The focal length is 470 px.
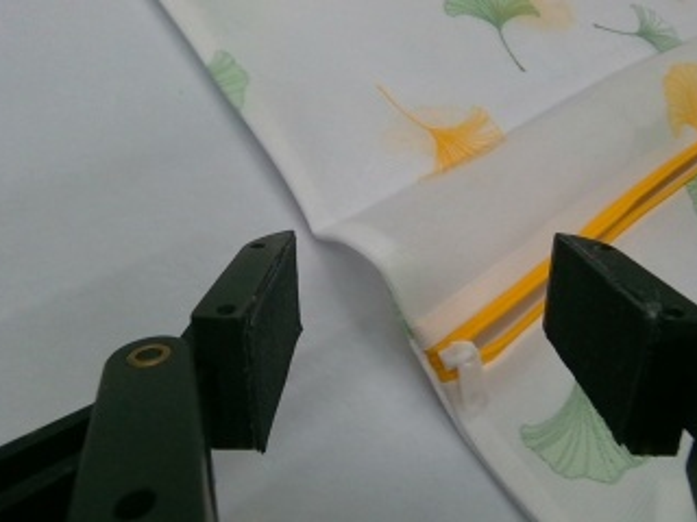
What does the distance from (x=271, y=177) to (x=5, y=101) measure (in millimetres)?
95

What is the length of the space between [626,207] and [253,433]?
18.2 cm

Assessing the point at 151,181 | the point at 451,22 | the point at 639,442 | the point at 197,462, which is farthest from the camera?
the point at 451,22

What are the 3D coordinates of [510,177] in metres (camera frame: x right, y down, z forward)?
(0.065, -0.034, 0.187)

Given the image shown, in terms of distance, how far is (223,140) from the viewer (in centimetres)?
18.1

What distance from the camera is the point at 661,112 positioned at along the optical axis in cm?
21.5

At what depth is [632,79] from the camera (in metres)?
0.225

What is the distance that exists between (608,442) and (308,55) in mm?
192

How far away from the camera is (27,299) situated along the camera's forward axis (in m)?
0.146

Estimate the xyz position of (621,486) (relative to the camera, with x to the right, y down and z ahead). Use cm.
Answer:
(9.1, 7.5, 15.1)

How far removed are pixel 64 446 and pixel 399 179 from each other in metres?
0.147

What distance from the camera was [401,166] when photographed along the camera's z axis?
0.191 meters

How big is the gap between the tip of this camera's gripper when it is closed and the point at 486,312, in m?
0.059

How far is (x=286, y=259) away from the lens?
0.319 ft

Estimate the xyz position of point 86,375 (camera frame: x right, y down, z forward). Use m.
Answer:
(-0.075, 0.033, 0.140)

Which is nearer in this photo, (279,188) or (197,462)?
(197,462)

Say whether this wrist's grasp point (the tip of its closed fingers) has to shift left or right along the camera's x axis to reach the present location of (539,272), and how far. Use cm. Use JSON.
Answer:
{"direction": "right", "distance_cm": 5.3}

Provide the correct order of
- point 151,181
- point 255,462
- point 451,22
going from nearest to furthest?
1. point 255,462
2. point 151,181
3. point 451,22

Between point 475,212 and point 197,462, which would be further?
point 475,212

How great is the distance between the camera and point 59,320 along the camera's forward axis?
0.475 ft

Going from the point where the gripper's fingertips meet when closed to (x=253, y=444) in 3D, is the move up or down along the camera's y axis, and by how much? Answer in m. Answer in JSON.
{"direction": "down", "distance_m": 0.028}

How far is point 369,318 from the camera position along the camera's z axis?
162 mm

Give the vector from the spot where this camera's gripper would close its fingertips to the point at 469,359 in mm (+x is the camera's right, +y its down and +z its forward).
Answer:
(22, 30, 40)

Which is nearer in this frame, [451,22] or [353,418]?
[353,418]

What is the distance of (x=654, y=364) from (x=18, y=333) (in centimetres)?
15.9

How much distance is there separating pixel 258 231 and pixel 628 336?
0.405 ft

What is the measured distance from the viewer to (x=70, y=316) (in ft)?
0.478
